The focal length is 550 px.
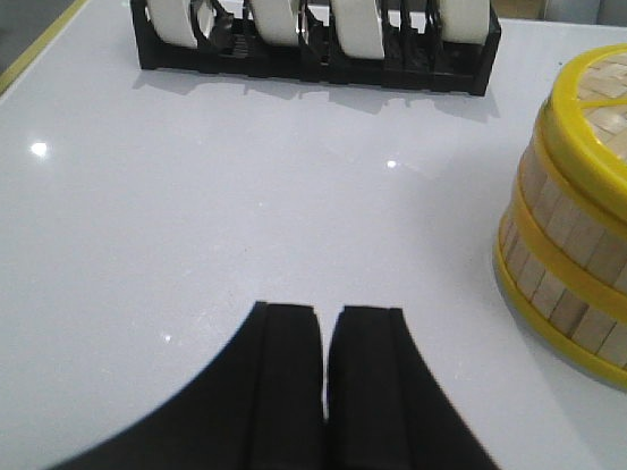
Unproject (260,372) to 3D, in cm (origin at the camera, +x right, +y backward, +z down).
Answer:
(-0.9, -9.3, 2.3)

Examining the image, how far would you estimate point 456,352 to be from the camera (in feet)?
1.287

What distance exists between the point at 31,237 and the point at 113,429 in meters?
0.191

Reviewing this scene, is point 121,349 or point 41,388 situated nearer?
point 41,388

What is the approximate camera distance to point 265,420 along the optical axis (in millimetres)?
82

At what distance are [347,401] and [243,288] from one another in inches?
13.55

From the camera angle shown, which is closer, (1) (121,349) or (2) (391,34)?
(1) (121,349)

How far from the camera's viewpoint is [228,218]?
18.96 inches

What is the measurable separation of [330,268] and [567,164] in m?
0.192

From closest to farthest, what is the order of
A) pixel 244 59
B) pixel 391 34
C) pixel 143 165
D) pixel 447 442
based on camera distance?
pixel 447 442 → pixel 143 165 → pixel 244 59 → pixel 391 34

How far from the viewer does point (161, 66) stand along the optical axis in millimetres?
655

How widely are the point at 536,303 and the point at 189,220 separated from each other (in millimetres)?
284

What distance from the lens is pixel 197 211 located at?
48.6 centimetres

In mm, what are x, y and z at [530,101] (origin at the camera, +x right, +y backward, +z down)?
(255, -648, -157)

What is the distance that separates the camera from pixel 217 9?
70.5 centimetres

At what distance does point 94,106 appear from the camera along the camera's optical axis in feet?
1.950

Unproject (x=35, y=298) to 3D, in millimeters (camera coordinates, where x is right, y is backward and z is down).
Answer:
(-200, -411, 45)

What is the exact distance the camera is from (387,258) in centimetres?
45.6

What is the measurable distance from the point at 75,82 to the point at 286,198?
30.3 centimetres

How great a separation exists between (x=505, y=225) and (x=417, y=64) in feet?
0.952

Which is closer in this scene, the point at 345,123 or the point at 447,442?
the point at 447,442

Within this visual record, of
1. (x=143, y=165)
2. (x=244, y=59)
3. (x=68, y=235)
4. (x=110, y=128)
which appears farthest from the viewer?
(x=244, y=59)

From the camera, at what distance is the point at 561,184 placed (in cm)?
33.9
